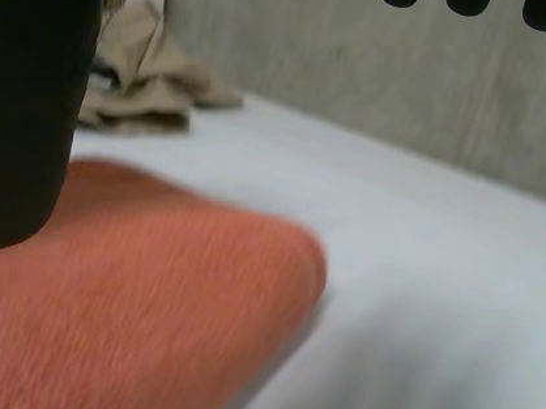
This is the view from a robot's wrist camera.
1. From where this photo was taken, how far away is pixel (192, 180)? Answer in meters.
The depth is 0.432 m.
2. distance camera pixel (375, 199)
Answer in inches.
18.3 in, roughly.
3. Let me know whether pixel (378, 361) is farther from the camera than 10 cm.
yes
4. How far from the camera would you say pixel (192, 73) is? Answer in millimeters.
Its depth is about 620 mm.
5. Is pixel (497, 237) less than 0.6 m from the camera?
yes
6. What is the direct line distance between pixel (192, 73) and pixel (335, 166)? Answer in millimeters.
I get 216 mm.
